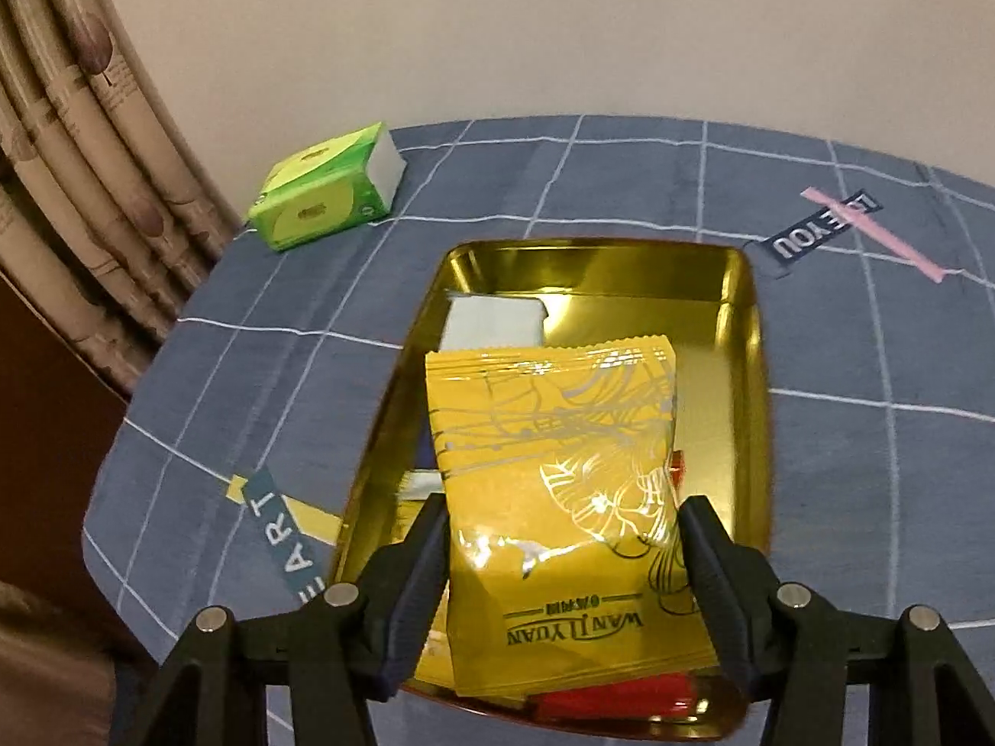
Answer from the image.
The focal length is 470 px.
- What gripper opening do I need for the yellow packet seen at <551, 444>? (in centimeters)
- 5.4 cm
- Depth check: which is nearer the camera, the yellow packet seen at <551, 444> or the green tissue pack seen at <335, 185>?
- the yellow packet
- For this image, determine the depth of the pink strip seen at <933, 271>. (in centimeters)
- 27.0 cm
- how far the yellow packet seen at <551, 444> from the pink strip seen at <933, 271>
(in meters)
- 0.336 m
